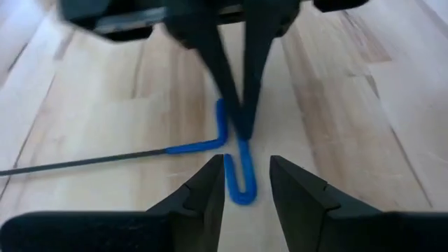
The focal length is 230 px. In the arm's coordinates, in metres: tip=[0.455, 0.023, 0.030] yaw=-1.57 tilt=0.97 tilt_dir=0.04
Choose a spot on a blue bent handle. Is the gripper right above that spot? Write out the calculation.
Blue bent handle: pixel (243, 197)
Spot straight below the gripper: (248, 188)
Error right in the image ≈ -0.002 m
Error up in the image ≈ -0.005 m
Image right, in the arm's axes = (cos(yaw), sin(yaw)) = (cos(-1.57), sin(-1.57)) = (0.001, -1.000)
Image up, in the arm's axes = (-sin(yaw), cos(yaw)) = (1.000, 0.001)
Move = error right × image right + error up × image up = -0.002 × (0.001, -1.000) + (-0.005) × (1.000, 0.001) = (-0.005, 0.002) m
Goal = tip + move = (0.455, 0.023) + (-0.005, 0.002) = (0.450, 0.025) m
Distance to move = √((-0.005)² + 0.002²) = 0.005 m
Lined up (within 0.02 m)? 0.005 < 0.02, so yes
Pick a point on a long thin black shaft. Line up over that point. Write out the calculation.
Long thin black shaft: pixel (77, 163)
Spot straight below the gripper: (248, 188)
Error right in the image ≈ -0.113 m
Error up in the image ≈ 0.020 m
Image right, in the arm's axes = (cos(yaw), sin(yaw)) = (cos(-1.57), sin(-1.57)) = (0.001, -1.000)
Image up, in the arm's axes = (-sin(yaw), cos(yaw)) = (1.000, 0.001)
Move = error right × image right + error up × image up = -0.113 × (0.001, -1.000) + 0.020 × (1.000, 0.001) = (0.020, 0.113) m
Goal = tip + move = (0.455, 0.023) + (0.020, 0.113) = (0.475, 0.136) m
Distance to move = √(0.020² + 0.113²) = 0.115 m
Lined up already (within 0.02 m)? 0.115 ≥ 0.02, so no
